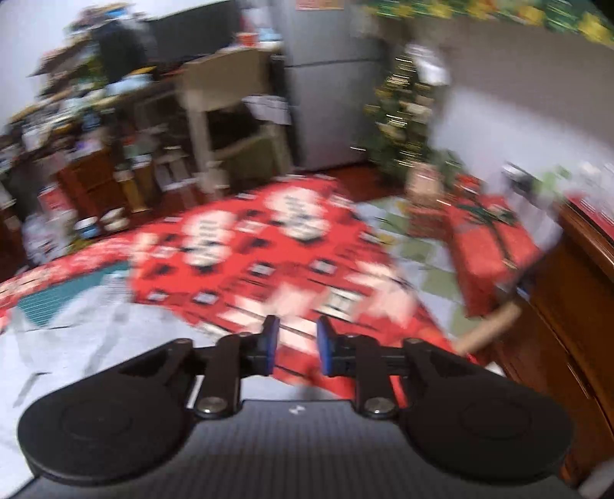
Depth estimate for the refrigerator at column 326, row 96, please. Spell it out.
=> One hundred thirty-one centimetres
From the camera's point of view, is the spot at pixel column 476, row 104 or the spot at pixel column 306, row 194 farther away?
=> The spot at pixel column 476, row 104
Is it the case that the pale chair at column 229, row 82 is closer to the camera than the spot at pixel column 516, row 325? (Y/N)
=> N
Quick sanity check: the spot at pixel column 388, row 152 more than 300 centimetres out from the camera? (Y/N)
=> N
